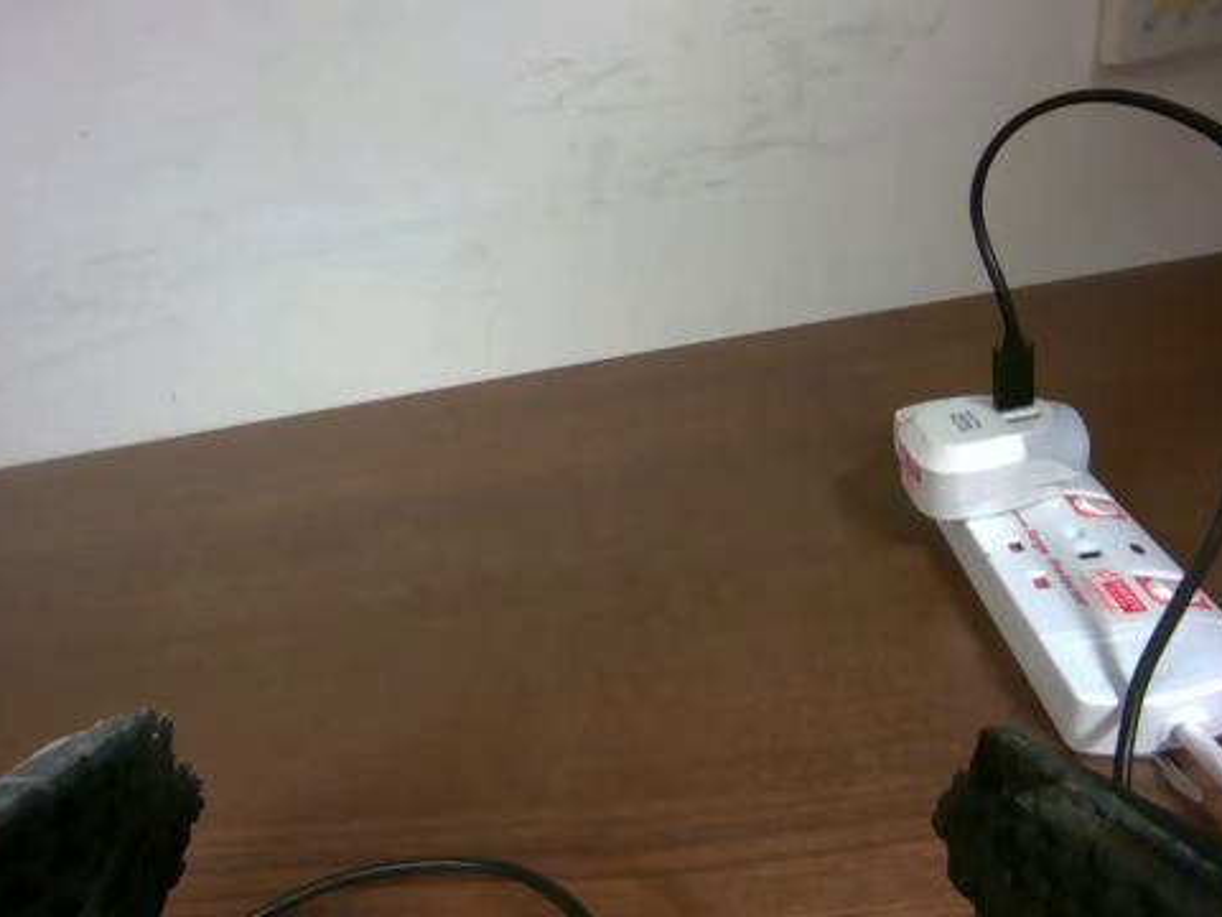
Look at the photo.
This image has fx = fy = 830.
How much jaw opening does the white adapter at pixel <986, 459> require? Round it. 5 cm
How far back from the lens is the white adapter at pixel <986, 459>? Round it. 33 cm
